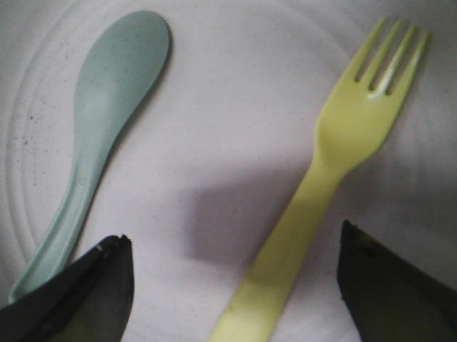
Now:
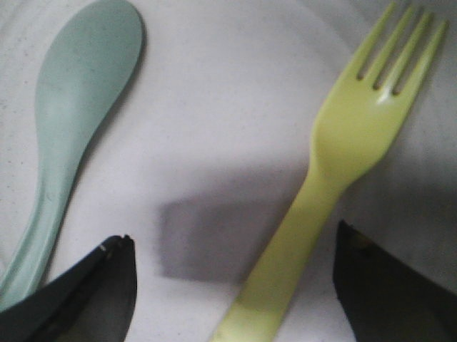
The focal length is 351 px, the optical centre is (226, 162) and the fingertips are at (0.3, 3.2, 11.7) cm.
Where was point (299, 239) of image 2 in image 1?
[303, 221]
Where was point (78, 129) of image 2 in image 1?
[110, 120]
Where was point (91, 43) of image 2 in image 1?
[126, 47]
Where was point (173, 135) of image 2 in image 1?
[193, 128]
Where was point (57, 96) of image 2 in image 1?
[94, 91]
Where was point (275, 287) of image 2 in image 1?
[281, 267]
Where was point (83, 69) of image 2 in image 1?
[118, 68]
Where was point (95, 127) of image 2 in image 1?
[125, 119]
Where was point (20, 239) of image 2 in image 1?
[52, 219]
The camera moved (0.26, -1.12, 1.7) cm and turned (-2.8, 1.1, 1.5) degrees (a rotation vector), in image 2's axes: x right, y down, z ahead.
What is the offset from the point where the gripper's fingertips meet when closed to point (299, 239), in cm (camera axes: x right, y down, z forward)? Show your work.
Match in image 1: (303, 221)
Lens distortion: small
With the camera's turn undone = (303, 221) rotated by (2.8, -1.1, -1.5) degrees = (297, 201)
Disparity in y = 201 − 239 = -38 px
Pixels from centre = 201 − 162 = 39 px
Depth = (focal length × move down − pixels from centre × move ahead) ÷ disparity = (351 × (-1.12) − 39 × 1.7) ÷ (-38) = (-393.12 − 66.3) ÷ (-38) = -459.42 ÷ (-38) = 12.1 cm
Right of the camera = (x − centre x) × depth ÷ focal length = (299 − 226) × 12.1 ÷ 351 = 2.5 cm
Down from the camera = (y − centre y) × depth ÷ focal length = (239 − 162) × 12.1 ÷ 351 = 2.7 cm
Offset = (right, down, depth) − fingertips = (2.5, 2.7, 12.1) − (0.3, 3.2, 11.7) = (2.2, -0.5, 0.4) cm
Would the fingertips close on that exact spot? maybe
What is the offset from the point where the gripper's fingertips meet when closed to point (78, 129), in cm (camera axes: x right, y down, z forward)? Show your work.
Match in image 1: (110, 120)
Lens distortion: small
With the camera's turn undone = (110, 120) rotated by (2.8, -1.1, -1.5) degrees = (100, 105)
Disparity in y = 105 − 129 = -24 px
Pixels from centre = 105 − 162 = -57 px
Depth = (focal length × move down − pixels from centre × move ahead) ÷ disparity = (351 × (-1.12) − (-57) × 1.7) ÷ (-24) = (-393.12 − (-96.9)) ÷ (-24) = -296.22 ÷ (-24) = 12.3 cm
Right of the camera = (x − centre x) × depth ÷ focal length = (78 − 226) × 12.3 ÷ 351 = -5.2 cm
Down from the camera = (y − centre y) × depth ÷ focal length = (129 − 162) × 12.3 ÷ 351 = -1.2 cm
Offset = (right, down, depth) − fingertips = (-5.2, -1.2, 12.3) − (0.3, 3.2, 11.7) = (-5.5, -4.4, 0.6) cm
Would the fingertips close on that exact spot? no
